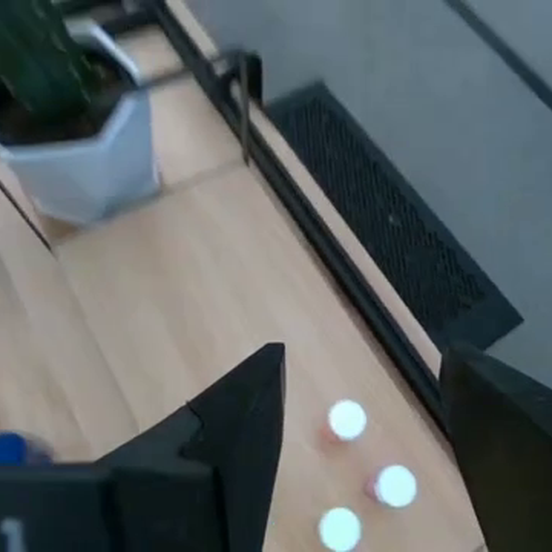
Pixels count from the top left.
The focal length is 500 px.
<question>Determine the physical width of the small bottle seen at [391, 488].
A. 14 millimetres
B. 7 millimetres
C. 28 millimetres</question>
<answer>C.</answer>
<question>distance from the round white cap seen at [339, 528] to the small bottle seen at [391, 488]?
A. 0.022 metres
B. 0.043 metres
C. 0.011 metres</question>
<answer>B.</answer>
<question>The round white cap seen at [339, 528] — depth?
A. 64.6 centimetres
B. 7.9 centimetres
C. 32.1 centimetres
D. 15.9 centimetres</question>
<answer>C.</answer>
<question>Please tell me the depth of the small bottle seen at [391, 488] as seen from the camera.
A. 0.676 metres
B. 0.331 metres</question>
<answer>B.</answer>
